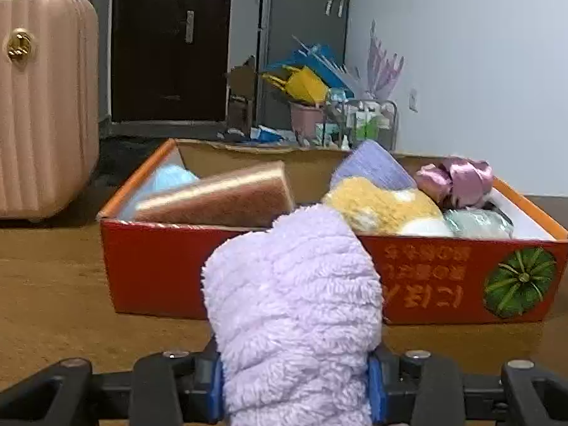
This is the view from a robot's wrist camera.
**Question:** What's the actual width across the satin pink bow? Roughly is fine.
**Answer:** 4 cm

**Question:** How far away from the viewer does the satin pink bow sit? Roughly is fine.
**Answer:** 37 cm

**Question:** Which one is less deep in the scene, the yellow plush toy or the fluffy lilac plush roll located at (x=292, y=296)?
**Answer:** the fluffy lilac plush roll

